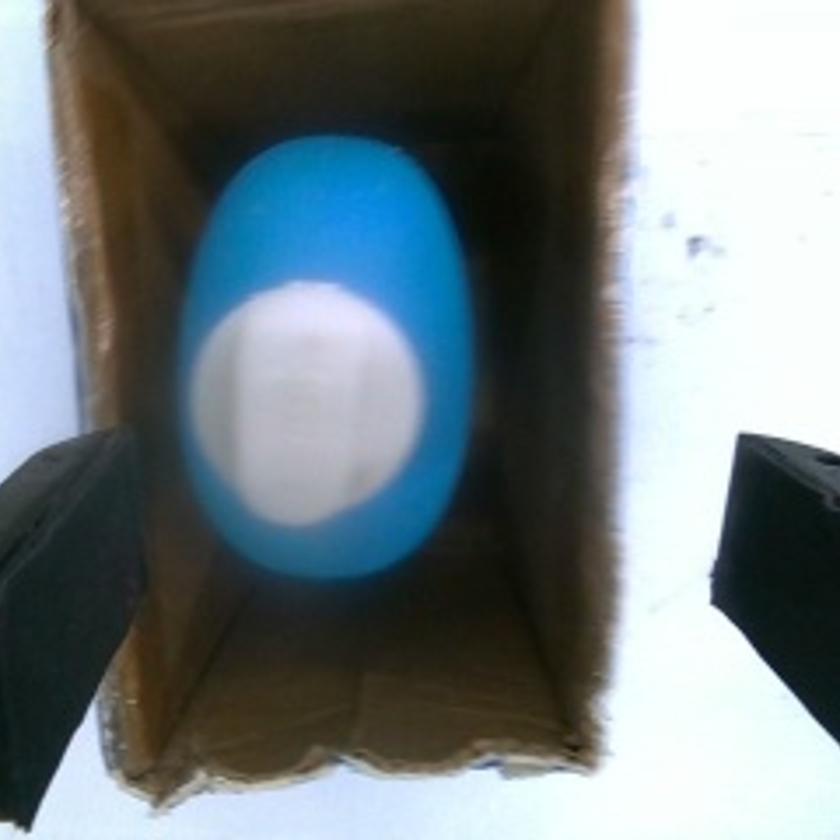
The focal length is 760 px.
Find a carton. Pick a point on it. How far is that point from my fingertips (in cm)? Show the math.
Where the fingertips would meet: at (419, 471), depth ≈ 11.4 cm
Carton: at (421, 670), depth ≈ 18.2 cm
Forward = object depth − fingertip depth = 18.2 − 11.4 = 6.8 cm
Right of the fingertips ≈ 0.7 cm
Down from the fingertips ≈ 5.2 cm
Straight-line distance = √(forward² + right² + down²) = √(6.8² + 0.7² + 5.2²) = 8.6 cm
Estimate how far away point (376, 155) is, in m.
0.140
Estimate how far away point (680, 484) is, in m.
0.298
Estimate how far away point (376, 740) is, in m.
0.153
